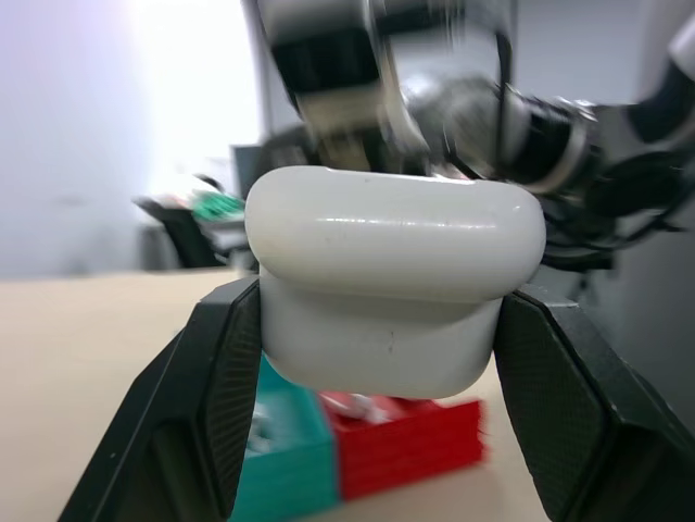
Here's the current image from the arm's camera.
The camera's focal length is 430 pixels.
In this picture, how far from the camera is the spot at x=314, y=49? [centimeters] 16.6 cm or so.
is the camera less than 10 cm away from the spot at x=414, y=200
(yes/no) Yes
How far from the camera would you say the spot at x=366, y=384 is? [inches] It's about 3.6 in away.
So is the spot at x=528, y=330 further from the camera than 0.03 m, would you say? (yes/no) Yes
